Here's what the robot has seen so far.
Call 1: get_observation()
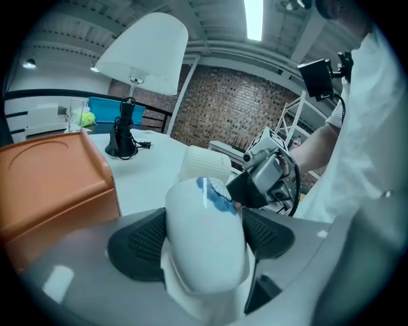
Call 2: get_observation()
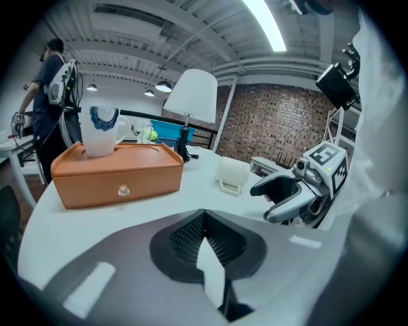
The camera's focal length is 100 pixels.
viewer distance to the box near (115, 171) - 4.7 inches.
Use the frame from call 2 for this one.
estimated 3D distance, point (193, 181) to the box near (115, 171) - 8.1 inches.
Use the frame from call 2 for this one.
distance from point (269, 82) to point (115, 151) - 107.3 inches.
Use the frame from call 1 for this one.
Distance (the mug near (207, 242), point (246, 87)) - 92.7 inches.
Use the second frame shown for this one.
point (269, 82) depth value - 59.5 inches.
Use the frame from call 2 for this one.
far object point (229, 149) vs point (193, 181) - Point (229, 149).
